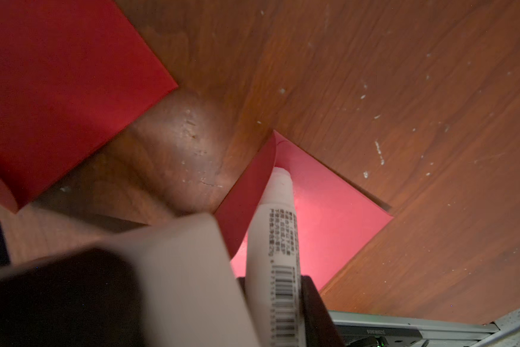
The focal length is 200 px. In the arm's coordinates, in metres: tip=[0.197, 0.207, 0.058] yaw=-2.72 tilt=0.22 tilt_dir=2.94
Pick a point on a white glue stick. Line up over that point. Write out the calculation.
White glue stick: at (272, 284)
Going straight down, the gripper lands at: (264, 213)
Error right in the picture ≈ -0.004 m
Error up in the picture ≈ 0.021 m, ignoring height (the point only appears below the landing spot because of the viewpoint)
Picture right, in the arm's axes = (cos(yaw), sin(yaw)) = (cos(-2.72), sin(-2.72)) = (-0.912, -0.409)
Picture up, in the arm's axes = (-sin(yaw), cos(yaw)) = (0.409, -0.912)
Move = error right × picture right + error up × picture up = -0.004 × (-0.912, -0.409) + 0.021 × (0.409, -0.912) = (0.012, -0.018) m
New position = tip + move = (0.197, 0.207) + (0.012, -0.018) = (0.209, 0.189) m
Length of the move = √(0.012² + (-0.018)²) = 0.022 m
Lined up before moving (within 0.02 m)? 0.022 ≥ 0.02, so no
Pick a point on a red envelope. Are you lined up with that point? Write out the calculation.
Red envelope: at (340, 219)
Going straight down, the gripper lands at: (264, 213)
Error right in the picture ≈ 0.057 m
Error up in the picture ≈ -0.016 m
Picture right, in the arm's axes = (cos(yaw), sin(yaw)) = (cos(-2.72), sin(-2.72)) = (-0.912, -0.409)
Picture up, in the arm's axes = (-sin(yaw), cos(yaw)) = (0.409, -0.912)
Move = error right × picture right + error up × picture up = 0.057 × (-0.912, -0.409) + (-0.016) × (0.409, -0.912) = (-0.059, -0.009) m
New position = tip + move = (0.197, 0.207) + (-0.059, -0.009) = (0.138, 0.198) m
Length of the move = √((-0.059)² + (-0.009)²) = 0.060 m
Lined up (within 0.02 m)? 0.060 ≥ 0.02, so no
